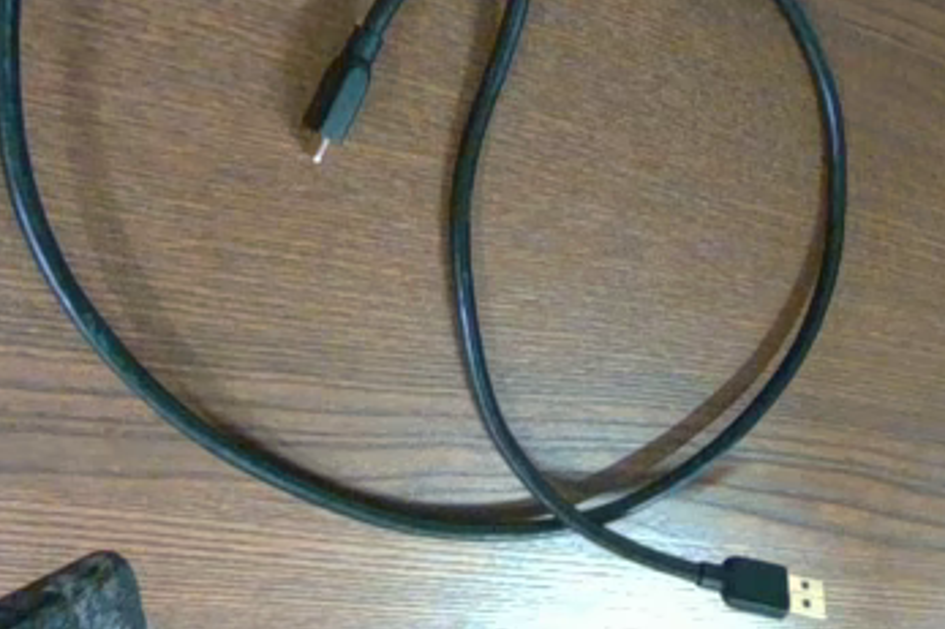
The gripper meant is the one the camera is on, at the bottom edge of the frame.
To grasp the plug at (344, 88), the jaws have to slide left.
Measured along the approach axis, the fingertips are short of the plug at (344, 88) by 0.15 metres.
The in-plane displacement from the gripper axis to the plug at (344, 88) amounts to 0.06 metres to the left and 0.02 metres up.
